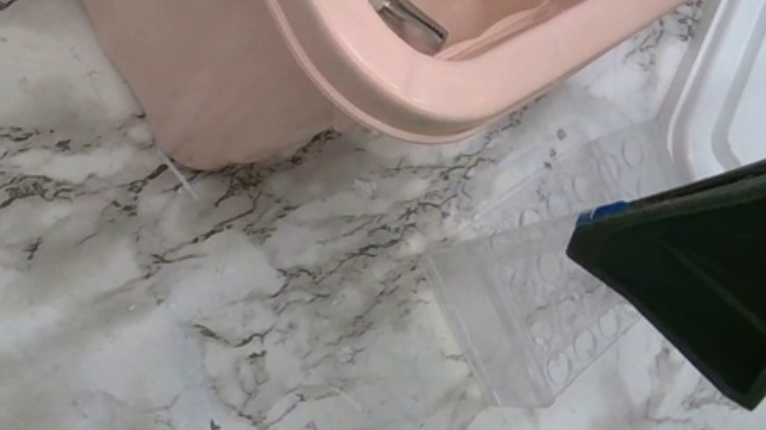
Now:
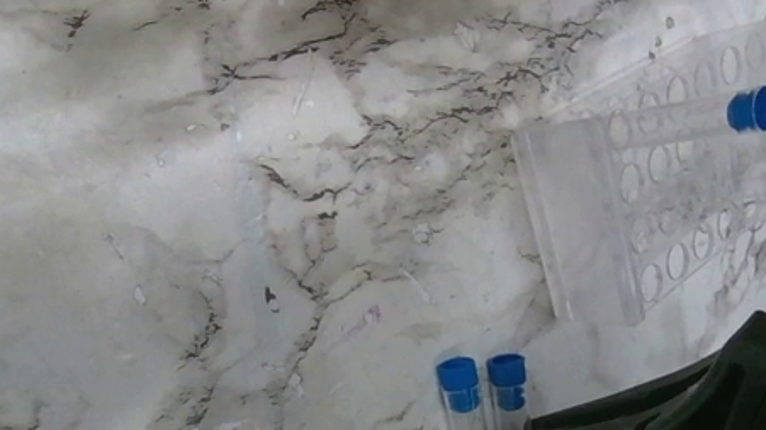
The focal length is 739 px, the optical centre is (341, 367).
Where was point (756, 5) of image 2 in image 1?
[649, 101]
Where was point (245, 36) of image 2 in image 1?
[169, 229]
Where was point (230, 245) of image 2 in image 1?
[175, 392]
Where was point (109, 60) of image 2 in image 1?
[61, 270]
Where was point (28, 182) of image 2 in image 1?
[6, 372]
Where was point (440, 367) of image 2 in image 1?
out of view
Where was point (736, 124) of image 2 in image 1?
moved
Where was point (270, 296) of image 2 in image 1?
[215, 427]
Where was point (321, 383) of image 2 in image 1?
out of view
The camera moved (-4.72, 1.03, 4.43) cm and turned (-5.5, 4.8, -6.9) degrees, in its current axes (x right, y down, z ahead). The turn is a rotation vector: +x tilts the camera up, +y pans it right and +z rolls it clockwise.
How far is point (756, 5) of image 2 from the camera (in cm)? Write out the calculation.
In image 1: (649, 101)
Lens distortion: small
Corrected for the turn = (649, 101) rotated by (5.5, -4.8, 6.9) degrees = (622, 64)
Disparity in x = 622 − 756 = -134 px
Pixels from centre = 622 − 341 = 281 px
Depth = (focal length × move right − pixels from centre × move ahead) ÷ disparity = (739 × (-4.72) − 281 × 4.43) ÷ (-134) = (-3488.08 − 1244.83) ÷ (-134) = -4732.91 ÷ (-134) = 35.3 cm
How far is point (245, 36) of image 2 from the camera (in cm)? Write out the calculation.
In image 1: (169, 229)
Lens distortion: small
Corrected for the turn = (169, 229) rotated by (5.5, -4.8, 6.9) degrees = (121, 125)
Disparity in x = 121 − 245 = -124 px
Pixels from centre = 121 − 341 = -220 px
Depth = (focal length × move right − pixels from centre × move ahead) ÷ disparity = (739 × (-4.72) − (-220) × 4.43) ÷ (-124) = (-3488.08 − (-974.6)) ÷ (-124) = -2513.48 ÷ (-124) = 20.3 cm
